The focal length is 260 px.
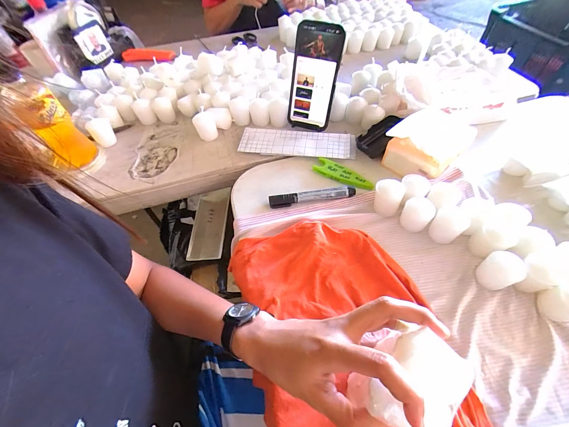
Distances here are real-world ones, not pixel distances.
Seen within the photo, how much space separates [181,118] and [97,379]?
495 millimetres

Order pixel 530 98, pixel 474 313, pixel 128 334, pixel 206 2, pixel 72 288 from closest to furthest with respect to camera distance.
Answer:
pixel 72 288, pixel 128 334, pixel 474 313, pixel 530 98, pixel 206 2

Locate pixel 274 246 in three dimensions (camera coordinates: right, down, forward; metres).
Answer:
(-0.014, 0.046, 0.366)

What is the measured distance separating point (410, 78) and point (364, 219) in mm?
339

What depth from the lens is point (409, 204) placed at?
0.363m

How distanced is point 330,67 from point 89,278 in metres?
0.441

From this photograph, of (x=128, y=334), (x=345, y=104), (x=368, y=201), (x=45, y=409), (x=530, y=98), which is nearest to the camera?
(x=45, y=409)

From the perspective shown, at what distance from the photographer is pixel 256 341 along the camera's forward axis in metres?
0.243

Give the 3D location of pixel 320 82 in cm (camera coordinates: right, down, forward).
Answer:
(6.2, -22.5, 45.2)

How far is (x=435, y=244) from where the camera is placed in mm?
368

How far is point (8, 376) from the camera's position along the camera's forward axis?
0.501 ft

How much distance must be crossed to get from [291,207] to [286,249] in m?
0.076

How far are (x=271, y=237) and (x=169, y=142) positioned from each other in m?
0.307

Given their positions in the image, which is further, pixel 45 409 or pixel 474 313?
pixel 474 313

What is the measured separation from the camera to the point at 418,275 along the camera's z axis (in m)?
0.342

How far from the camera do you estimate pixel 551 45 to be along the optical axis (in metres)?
1.108

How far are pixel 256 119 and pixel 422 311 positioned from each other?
0.445m

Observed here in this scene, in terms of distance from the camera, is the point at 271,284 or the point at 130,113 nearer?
the point at 271,284

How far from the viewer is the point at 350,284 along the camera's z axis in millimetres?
333

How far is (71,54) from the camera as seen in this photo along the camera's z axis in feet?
2.064

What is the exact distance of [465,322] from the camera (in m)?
0.301

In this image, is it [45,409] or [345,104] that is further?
[345,104]

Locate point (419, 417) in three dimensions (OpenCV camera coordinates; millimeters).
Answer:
(83, 127, 163)
